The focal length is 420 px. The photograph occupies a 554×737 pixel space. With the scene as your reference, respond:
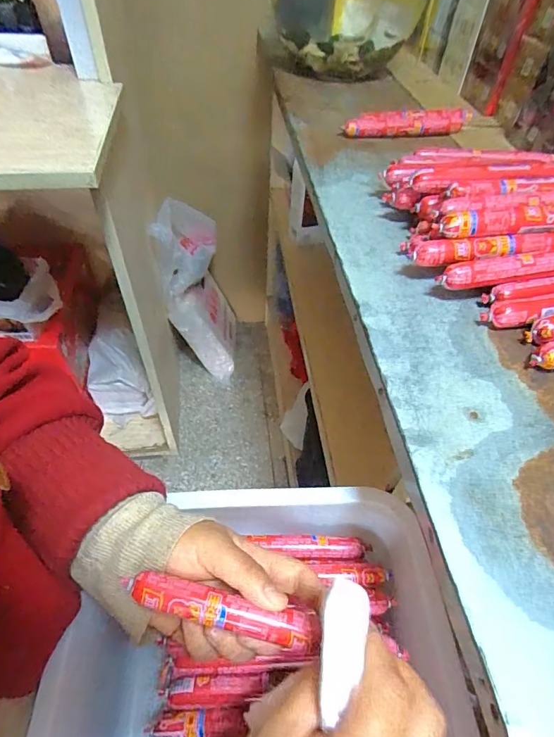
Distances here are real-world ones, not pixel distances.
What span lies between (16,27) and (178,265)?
1.611ft

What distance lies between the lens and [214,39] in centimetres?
87.0

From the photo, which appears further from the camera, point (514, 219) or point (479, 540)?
point (514, 219)

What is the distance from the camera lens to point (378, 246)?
0.383m

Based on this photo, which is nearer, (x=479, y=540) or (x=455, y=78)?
(x=479, y=540)

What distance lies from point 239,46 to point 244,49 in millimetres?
20

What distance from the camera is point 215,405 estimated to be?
125.3 cm

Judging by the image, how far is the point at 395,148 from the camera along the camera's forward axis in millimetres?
544

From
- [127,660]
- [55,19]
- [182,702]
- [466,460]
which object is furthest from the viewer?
[55,19]

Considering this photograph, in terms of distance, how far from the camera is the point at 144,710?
31.2 cm

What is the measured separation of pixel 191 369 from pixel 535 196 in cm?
110.5

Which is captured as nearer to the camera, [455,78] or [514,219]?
[514,219]

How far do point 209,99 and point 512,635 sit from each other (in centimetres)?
112.6

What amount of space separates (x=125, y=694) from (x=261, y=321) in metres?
1.200

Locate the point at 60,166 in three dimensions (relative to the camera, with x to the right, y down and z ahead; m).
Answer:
(-0.244, -0.227, 0.480)

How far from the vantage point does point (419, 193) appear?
376mm

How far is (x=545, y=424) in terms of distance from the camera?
257mm

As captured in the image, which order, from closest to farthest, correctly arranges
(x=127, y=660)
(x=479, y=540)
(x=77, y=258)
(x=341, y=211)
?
(x=479, y=540) → (x=127, y=660) → (x=341, y=211) → (x=77, y=258)

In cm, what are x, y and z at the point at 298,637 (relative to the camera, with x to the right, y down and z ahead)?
(1.2, 15.1, 22.6)

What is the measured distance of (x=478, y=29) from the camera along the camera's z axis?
2.155ft

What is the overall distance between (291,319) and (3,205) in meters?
0.804

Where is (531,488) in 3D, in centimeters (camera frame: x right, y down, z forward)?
(13.9, 6.6, 22.6)

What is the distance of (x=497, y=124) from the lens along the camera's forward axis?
1.999 ft
